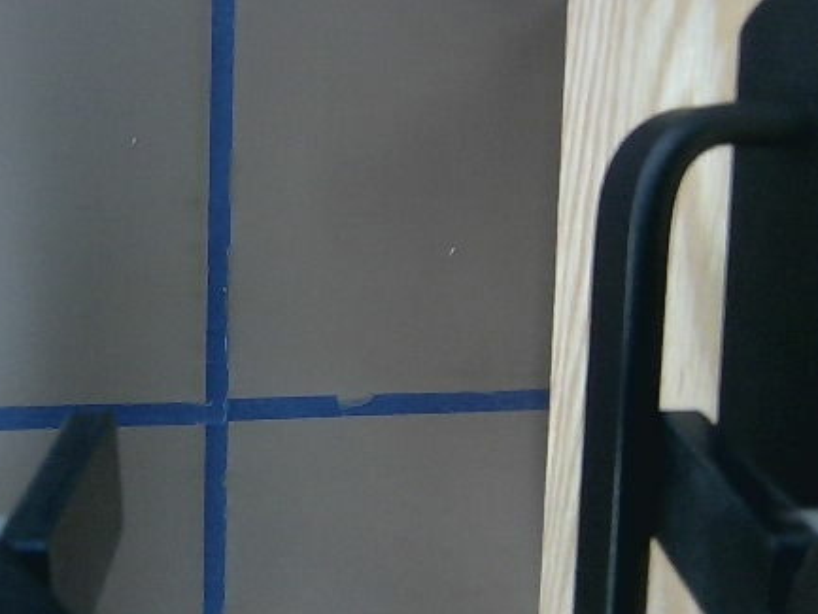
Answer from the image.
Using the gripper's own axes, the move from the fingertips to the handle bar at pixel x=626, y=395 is 3.7 cm right, 1.5 cm up and 1.7 cm back.
